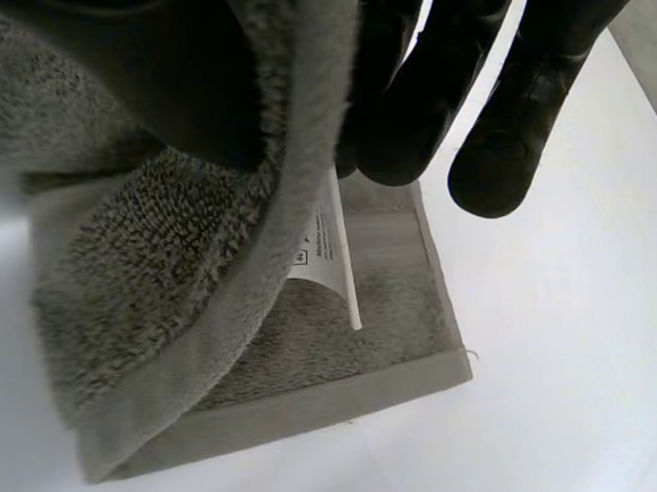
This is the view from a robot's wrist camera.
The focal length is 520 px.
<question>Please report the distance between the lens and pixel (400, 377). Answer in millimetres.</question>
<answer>277</answer>
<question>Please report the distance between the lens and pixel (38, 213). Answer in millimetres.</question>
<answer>202</answer>
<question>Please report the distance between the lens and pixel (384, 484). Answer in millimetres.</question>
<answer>261</answer>
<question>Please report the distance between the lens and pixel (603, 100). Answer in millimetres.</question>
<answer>528</answer>
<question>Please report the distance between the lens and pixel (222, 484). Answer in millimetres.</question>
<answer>222</answer>
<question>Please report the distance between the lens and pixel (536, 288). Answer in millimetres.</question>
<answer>362</answer>
